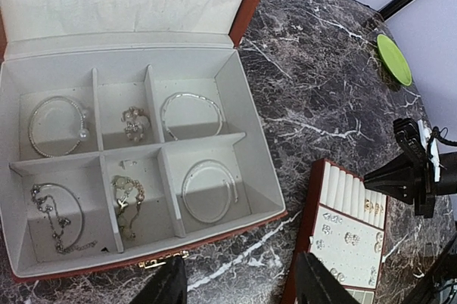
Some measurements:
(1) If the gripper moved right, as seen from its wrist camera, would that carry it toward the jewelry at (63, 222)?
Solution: no
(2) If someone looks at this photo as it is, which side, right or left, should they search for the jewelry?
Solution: left
